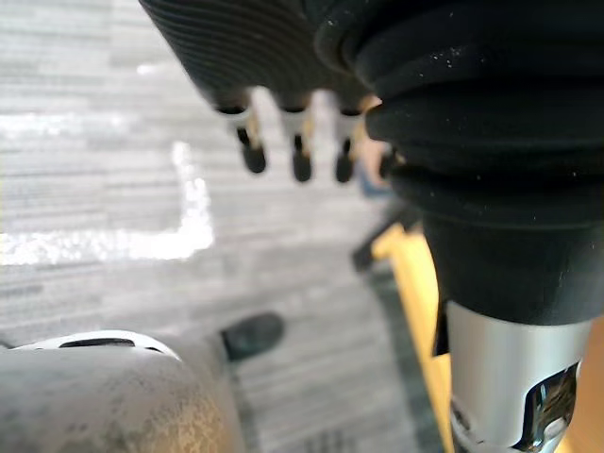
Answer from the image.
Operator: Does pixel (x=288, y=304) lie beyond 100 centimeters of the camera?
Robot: nope
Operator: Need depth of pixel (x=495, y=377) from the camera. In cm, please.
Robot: about 6.7 centimeters
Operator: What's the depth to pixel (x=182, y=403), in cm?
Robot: about 11.0 centimeters
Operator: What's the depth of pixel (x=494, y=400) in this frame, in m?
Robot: about 0.070 meters
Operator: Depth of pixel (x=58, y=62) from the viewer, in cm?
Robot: about 59.4 centimeters
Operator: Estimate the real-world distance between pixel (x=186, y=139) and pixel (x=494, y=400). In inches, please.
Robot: about 26.6 inches
